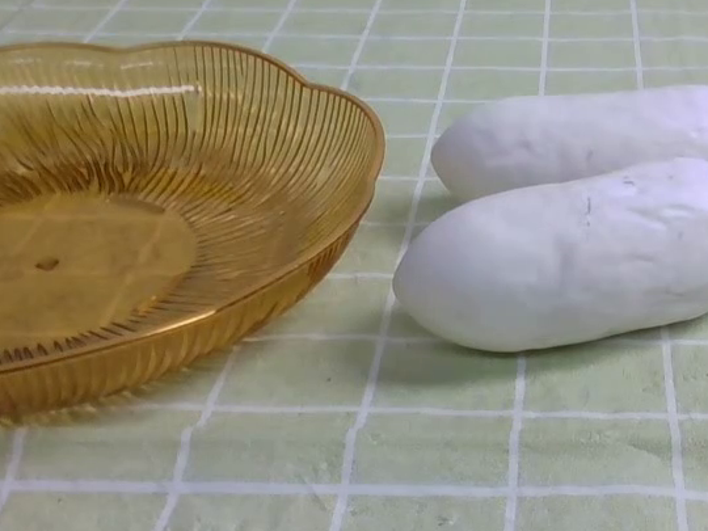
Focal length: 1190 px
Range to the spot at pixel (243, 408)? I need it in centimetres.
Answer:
37.6 centimetres
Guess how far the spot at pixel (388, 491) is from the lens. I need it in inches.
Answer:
13.2 inches
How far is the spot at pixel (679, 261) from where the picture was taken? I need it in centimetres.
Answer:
36.6 centimetres
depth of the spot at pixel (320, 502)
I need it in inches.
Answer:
13.2 inches
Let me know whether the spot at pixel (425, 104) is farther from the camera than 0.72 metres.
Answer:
nope
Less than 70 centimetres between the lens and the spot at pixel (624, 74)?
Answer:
yep
